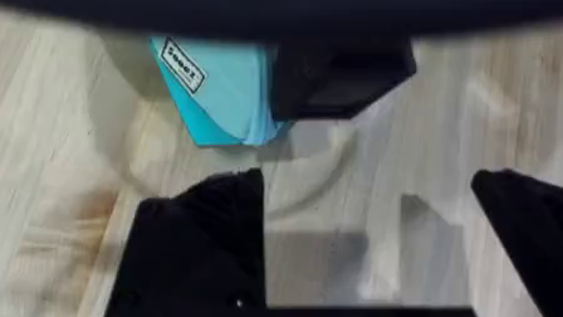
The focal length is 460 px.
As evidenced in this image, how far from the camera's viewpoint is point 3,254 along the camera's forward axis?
26.8 centimetres

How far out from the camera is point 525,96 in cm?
33.1

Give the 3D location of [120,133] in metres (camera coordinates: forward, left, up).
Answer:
(0.293, 0.105, 0.016)

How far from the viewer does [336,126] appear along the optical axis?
310 millimetres

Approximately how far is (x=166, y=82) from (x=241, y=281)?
0.215m

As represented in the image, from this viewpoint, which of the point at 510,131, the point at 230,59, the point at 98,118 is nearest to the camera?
the point at 230,59

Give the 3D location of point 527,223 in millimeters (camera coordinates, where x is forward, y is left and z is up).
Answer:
(169, -89, -23)

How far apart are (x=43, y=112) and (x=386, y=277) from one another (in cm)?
24.3

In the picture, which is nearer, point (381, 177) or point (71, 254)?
point (71, 254)

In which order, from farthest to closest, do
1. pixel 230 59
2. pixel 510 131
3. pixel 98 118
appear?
pixel 510 131
pixel 98 118
pixel 230 59

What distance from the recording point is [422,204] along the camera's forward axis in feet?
0.997

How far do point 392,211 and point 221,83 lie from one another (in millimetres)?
138

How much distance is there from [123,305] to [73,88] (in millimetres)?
225

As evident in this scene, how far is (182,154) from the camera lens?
0.965 ft

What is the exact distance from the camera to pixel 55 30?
0.305 meters

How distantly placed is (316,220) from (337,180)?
1.19 inches

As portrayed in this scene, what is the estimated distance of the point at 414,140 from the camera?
31.4 cm

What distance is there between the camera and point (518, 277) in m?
0.299

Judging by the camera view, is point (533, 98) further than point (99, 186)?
Yes

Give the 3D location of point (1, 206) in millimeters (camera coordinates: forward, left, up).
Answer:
(274, 170, -29)

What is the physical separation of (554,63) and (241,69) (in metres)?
0.244

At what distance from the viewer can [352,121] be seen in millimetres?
312

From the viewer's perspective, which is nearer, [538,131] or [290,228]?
[290,228]
